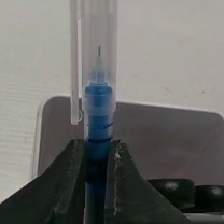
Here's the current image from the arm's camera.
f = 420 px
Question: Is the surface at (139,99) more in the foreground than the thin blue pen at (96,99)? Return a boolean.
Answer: false

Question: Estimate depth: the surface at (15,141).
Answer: The range from the camera to the surface at (15,141) is 33.0cm.

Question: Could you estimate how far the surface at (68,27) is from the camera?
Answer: The surface at (68,27) has a depth from the camera of 41.7cm.

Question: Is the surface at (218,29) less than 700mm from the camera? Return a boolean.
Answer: true

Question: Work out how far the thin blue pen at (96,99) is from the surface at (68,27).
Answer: The estimated distance from the surface at (68,27) to the thin blue pen at (96,99) is 29.8cm.

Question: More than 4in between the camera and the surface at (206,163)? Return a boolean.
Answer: true

